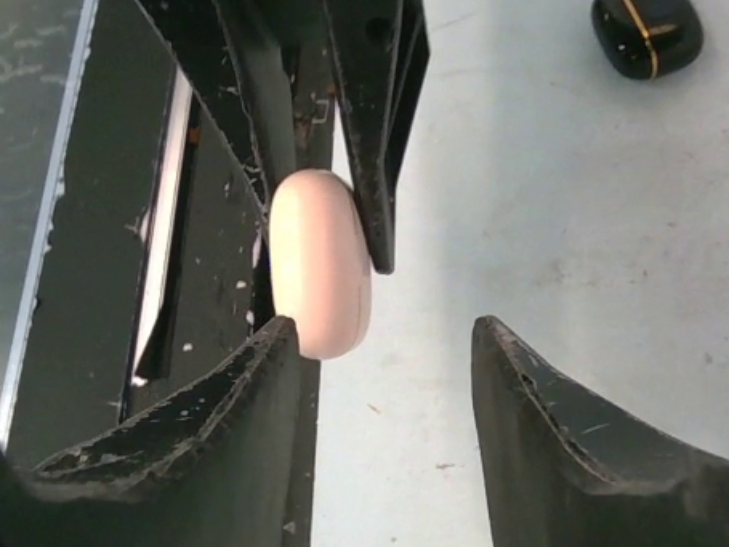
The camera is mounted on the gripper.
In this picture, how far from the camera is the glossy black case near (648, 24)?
The image puts the glossy black case near (648, 24) at a depth of 12.2 inches.
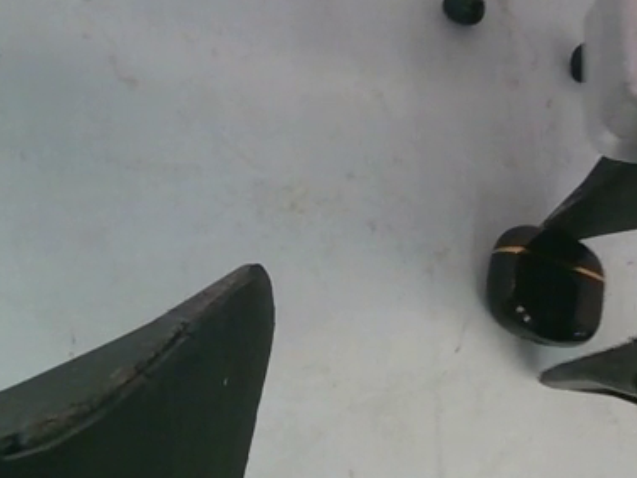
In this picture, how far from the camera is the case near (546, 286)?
The image puts the case near (546, 286) at a depth of 10.7 inches.
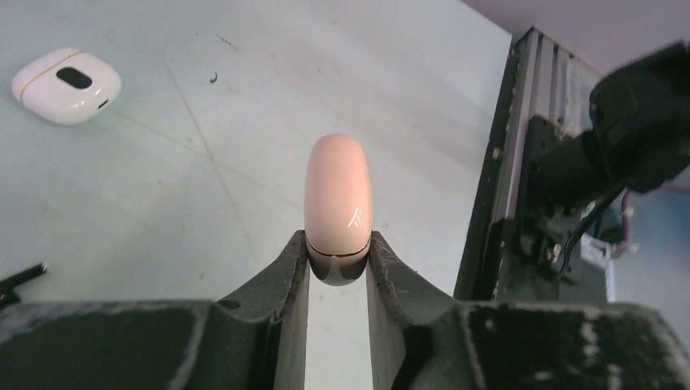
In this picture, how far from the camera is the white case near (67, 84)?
The image puts the white case near (67, 84) at a depth of 8.4 inches.
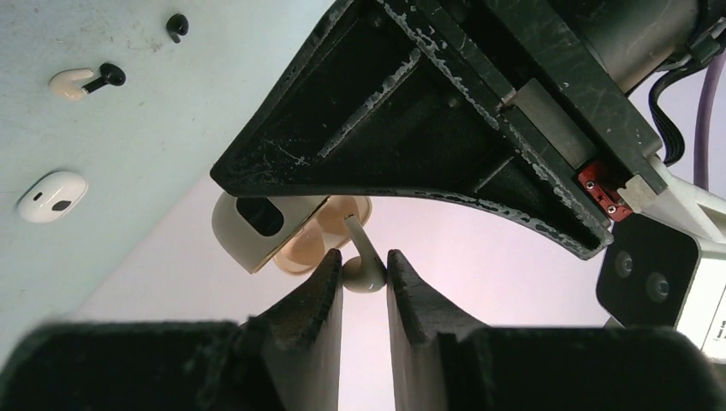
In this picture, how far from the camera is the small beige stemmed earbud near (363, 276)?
The image puts the small beige stemmed earbud near (363, 276) at a depth of 5.3 inches.
